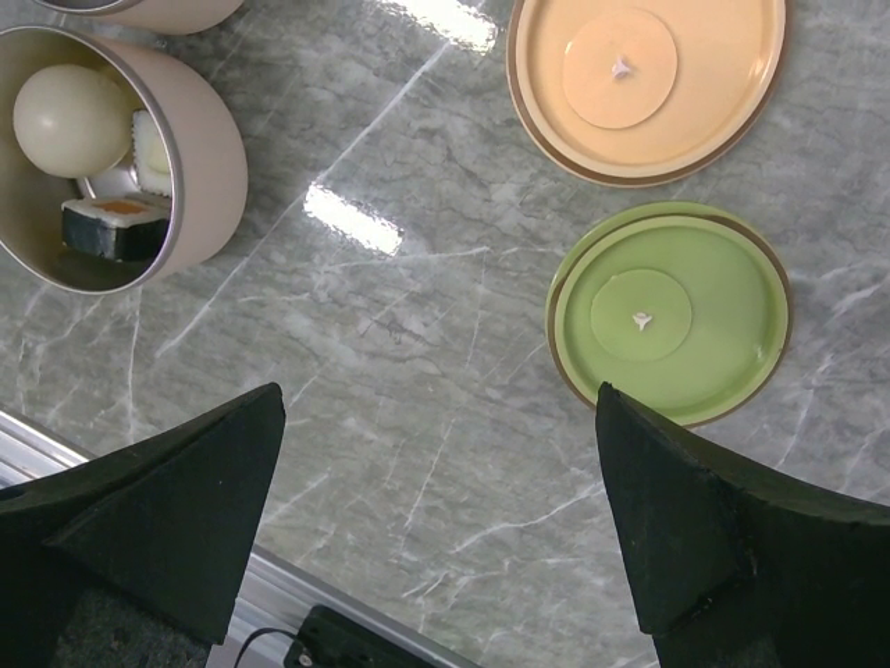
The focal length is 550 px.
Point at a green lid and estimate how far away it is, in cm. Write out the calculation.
Position in the image: (669, 306)
Edge pixels: (548, 313), (789, 313)
Size in pixels = 789 − 548 = 241 px
Physical size ≈ 10.9 cm
Distance = focal length × physical size ÷ size in pixels = 550 × 10.9 ÷ 241 = 24.9 cm
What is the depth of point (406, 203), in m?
0.281
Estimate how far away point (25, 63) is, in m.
0.248
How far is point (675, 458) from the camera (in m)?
0.094
